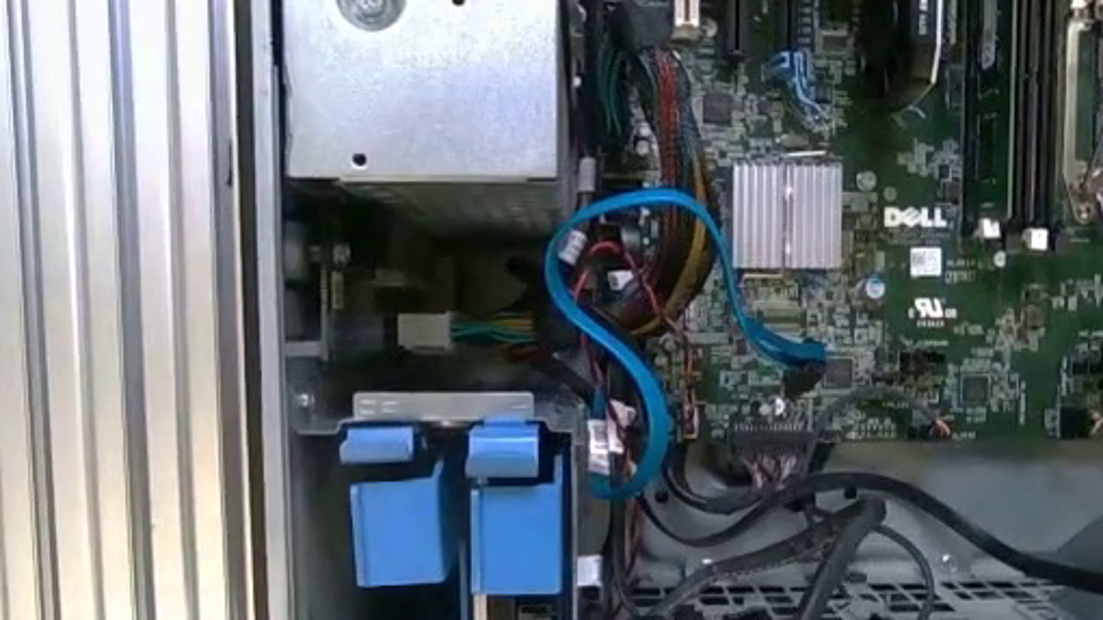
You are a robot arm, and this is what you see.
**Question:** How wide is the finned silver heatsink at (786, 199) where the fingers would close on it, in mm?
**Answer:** about 44 mm

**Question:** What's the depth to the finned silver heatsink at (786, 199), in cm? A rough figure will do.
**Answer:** about 34 cm

